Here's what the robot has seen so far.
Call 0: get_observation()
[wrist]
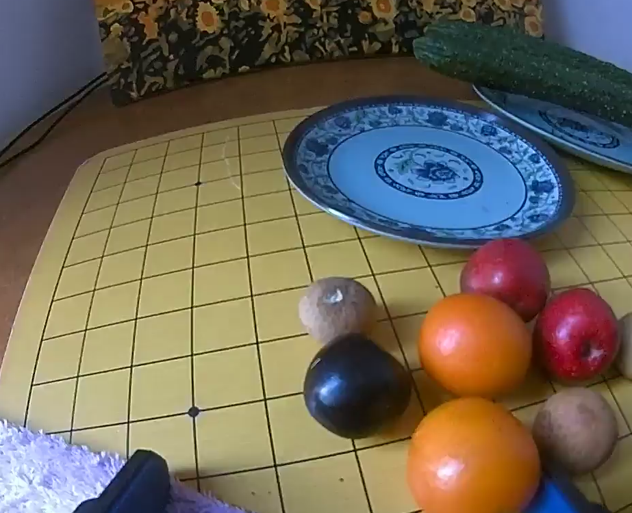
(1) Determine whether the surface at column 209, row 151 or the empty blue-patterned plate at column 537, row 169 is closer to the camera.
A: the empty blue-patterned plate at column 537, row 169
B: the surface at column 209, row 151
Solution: A
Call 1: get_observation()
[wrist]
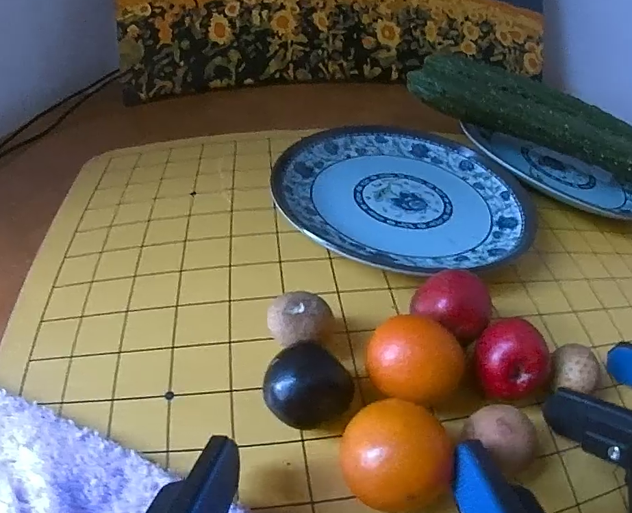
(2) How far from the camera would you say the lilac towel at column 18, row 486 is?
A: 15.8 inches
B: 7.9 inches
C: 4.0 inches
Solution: C
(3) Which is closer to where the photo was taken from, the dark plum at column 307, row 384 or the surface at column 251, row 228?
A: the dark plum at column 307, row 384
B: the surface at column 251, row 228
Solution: A
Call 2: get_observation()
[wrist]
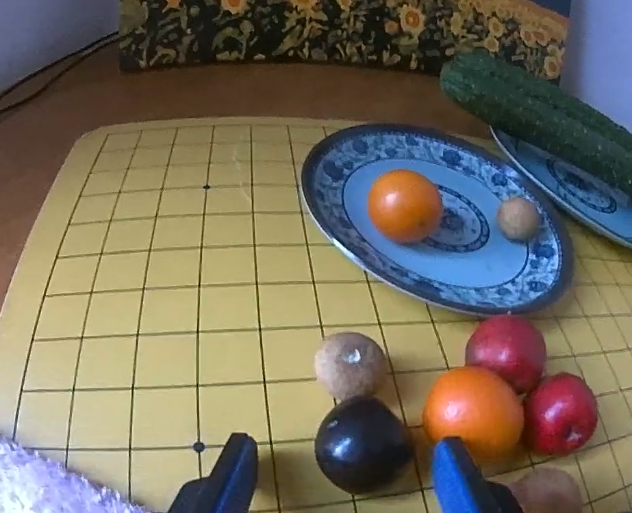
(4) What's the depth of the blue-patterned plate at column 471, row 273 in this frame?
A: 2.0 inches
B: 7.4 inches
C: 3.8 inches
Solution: B
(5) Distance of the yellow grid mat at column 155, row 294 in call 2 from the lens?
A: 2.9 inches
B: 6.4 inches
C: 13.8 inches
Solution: B
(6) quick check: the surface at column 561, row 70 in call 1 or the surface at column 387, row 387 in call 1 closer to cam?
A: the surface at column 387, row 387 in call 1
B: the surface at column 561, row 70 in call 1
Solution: A
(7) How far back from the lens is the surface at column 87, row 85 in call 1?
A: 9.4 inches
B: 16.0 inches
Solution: B
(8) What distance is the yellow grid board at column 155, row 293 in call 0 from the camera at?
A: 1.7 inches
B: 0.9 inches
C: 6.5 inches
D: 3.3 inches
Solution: C
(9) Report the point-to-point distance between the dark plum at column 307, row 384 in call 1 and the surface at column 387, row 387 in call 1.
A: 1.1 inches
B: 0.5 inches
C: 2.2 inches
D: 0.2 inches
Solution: A
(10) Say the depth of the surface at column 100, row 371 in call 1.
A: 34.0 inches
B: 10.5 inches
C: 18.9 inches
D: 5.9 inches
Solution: D
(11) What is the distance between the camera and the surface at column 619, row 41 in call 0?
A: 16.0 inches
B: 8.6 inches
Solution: A
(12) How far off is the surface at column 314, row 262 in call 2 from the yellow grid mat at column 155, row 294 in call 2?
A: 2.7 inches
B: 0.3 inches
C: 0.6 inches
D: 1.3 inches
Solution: A
